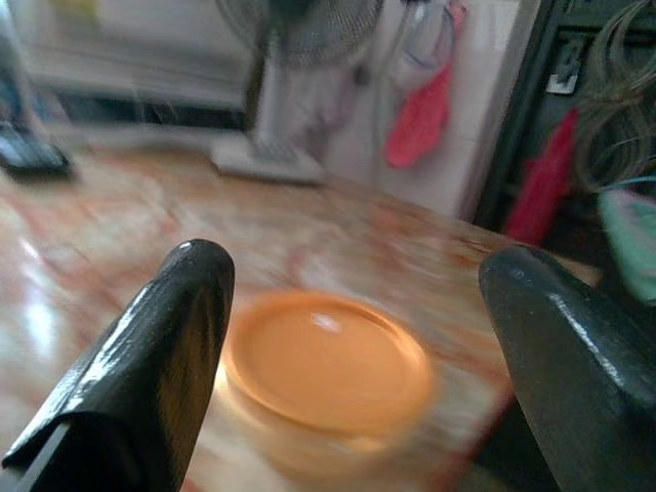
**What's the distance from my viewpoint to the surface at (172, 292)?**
Roughly 7.4 centimeters.

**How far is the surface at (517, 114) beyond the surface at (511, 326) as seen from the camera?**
The surface at (517, 114) is farther by 82.4 centimeters.

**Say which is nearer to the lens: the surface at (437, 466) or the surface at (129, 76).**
The surface at (437, 466) is closest.

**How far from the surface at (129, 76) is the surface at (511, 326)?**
My estimate is 102.8 centimeters.

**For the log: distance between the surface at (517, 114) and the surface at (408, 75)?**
That's roughly 25.6 centimeters.

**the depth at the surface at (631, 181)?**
Somewhere near 79.5 centimeters.

